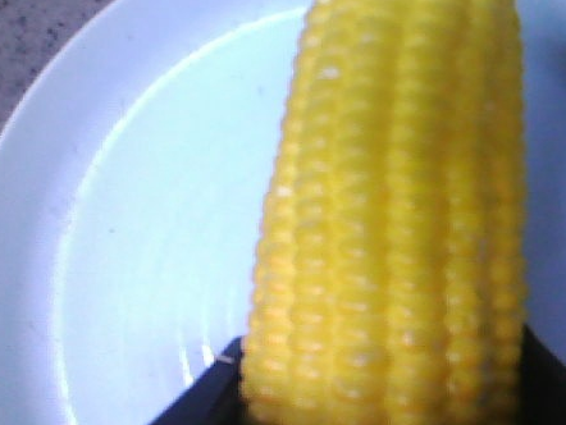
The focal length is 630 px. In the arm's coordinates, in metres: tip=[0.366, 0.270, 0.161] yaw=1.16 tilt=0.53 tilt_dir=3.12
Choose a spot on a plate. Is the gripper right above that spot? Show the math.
Plate: at (110, 236)
Spot straight below the gripper: (386, 380)
Offset right in the picture ≈ -0.078 m
Offset up in the picture ≈ 0.032 m
Picture right, in the arm's axes = (cos(yaw), sin(yaw)) = (cos(1.16), sin(1.16)) = (0.399, 0.917)
Picture up, in the arm's axes = (-sin(yaw), cos(yaw)) = (-0.917, 0.399)
Move = offset right × picture right + offset up × picture up = -0.078 × (0.399, 0.917) + 0.032 × (-0.917, 0.399) = (-0.060, -0.059) m
New position = tip + move = (0.366, 0.270) + (-0.060, -0.059) = (0.306, 0.211) m
Distance to move = √((-0.060)² + (-0.059)²) = 0.084 m
Lined up (within 0.02 m)? 0.084 ≥ 0.02, so no
